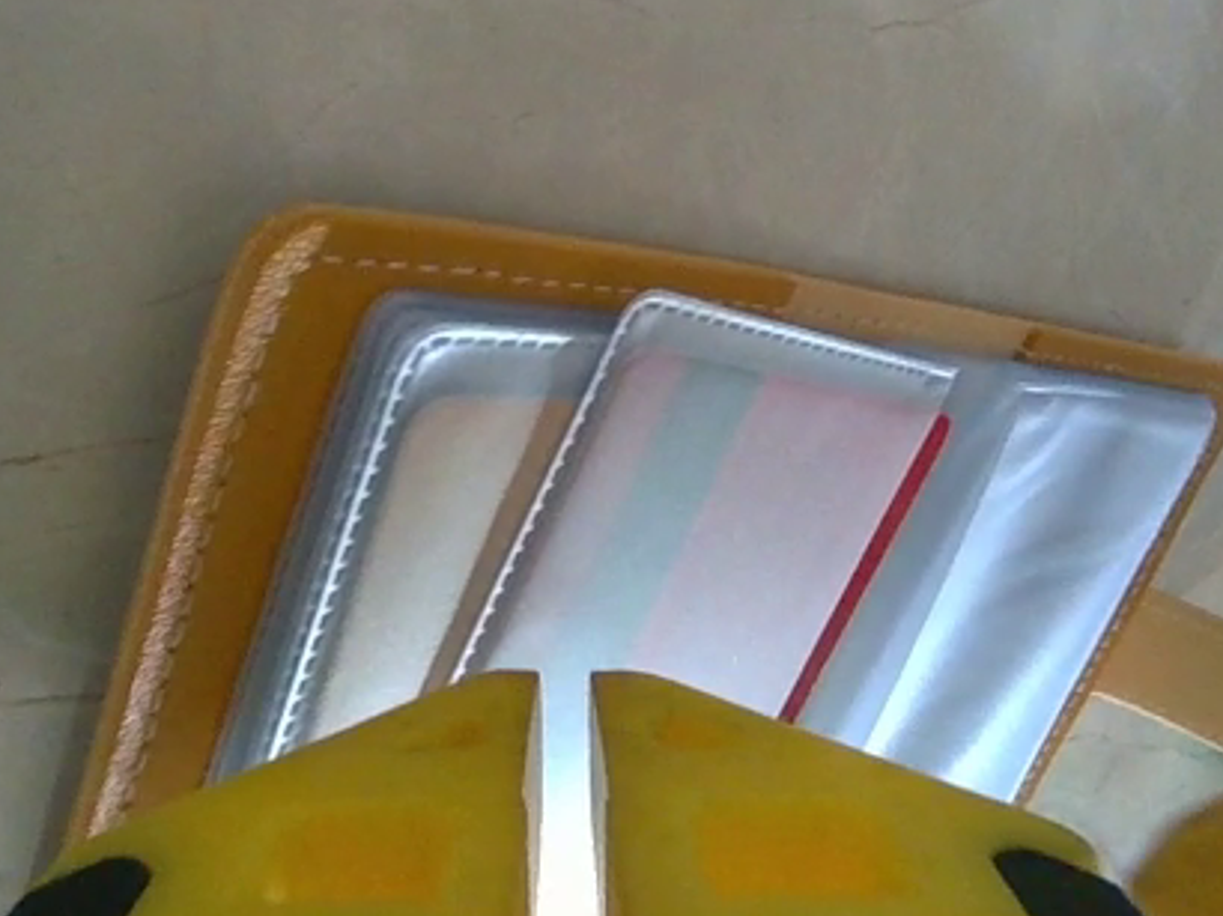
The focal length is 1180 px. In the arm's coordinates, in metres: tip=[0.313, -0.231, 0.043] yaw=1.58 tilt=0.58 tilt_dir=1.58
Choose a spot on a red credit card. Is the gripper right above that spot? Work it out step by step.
Red credit card: pixel (812, 526)
Where the gripper would land: (467, 620)
Gap right in the image ~ 0.042 m
Gap up in the image ~ -0.006 m (as if seen from straight overhead; perspective puts the point's pixel above the landing spot)
Image right, in the arm's axes = (cos(yaw), sin(yaw)) = (cos(1.58), sin(1.58)) = (-0.009, 1.000)
Image up, in the arm's axes = (-sin(yaw), cos(yaw)) = (-1.000, -0.009)
Move = gap right * image right + gap up * image up = 0.042 * (-0.009, 1.000) + (-0.006) * (-1.000, -0.009) = (0.006, 0.042) m
New position = tip + move = (0.313, -0.231) + (0.006, 0.042) = (0.319, -0.189) m
Length of the move = sqrt(0.006**2 + 0.042**2) = 0.042 m
Lined up (within 0.02 m)? 0.042 >= 0.02, so no
